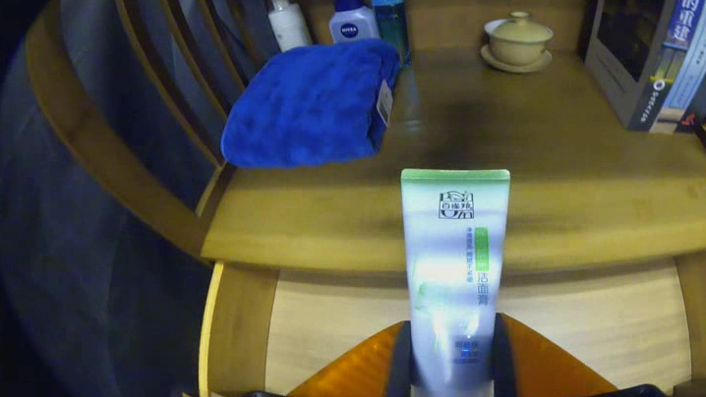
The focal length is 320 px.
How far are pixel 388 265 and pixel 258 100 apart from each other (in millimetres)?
216

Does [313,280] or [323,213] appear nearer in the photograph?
[323,213]

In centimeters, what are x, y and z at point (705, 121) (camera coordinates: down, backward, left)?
(-9.8, -16.9, -34.9)

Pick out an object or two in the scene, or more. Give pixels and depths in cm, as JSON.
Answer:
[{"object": "countertop", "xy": [561, 156], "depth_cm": 23.0}, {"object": "folded blue towel", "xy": [312, 105], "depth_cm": 27.7}, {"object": "saucer", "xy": [516, 69], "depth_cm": 30.4}]

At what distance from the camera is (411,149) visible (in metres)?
0.279

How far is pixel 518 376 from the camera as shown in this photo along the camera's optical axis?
76mm

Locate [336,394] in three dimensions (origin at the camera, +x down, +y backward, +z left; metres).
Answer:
(0.068, -0.083, 0.011)

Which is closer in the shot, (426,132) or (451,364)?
(451,364)

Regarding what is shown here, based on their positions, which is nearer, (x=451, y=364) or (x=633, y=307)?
(x=451, y=364)

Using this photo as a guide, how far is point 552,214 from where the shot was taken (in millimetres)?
206

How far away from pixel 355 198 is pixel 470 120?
13.8 centimetres

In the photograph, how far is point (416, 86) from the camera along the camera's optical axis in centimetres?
33.4

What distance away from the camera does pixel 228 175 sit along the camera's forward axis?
0.315 meters

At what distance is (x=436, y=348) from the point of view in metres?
0.109

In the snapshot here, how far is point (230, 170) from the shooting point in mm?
318

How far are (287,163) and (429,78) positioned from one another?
0.635ft

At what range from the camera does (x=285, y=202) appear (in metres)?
0.285

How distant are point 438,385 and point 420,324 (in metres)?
0.031
